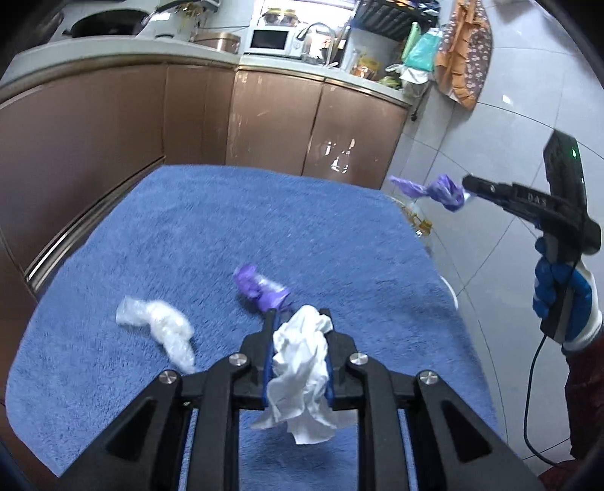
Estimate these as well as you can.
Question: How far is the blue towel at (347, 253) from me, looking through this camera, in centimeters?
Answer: 34.5 cm

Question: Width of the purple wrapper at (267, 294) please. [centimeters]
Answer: 2.9 cm

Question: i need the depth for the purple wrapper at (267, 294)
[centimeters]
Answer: 22.3 cm

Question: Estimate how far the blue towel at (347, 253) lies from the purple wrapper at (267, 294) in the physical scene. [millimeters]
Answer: 165 mm

